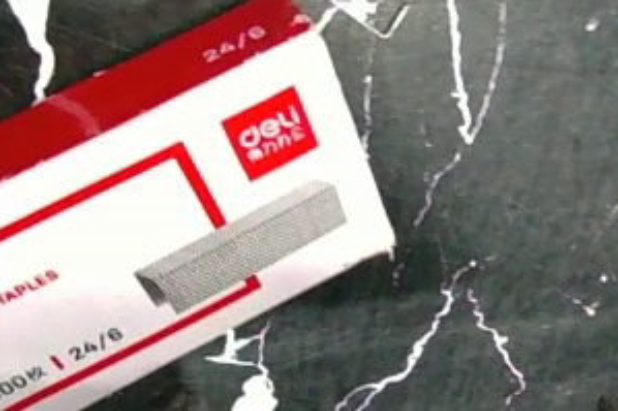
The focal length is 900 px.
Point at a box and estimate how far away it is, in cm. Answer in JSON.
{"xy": [13, 275], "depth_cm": 10.8}
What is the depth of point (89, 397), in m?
0.125
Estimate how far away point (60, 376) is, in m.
0.120
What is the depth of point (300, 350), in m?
0.159
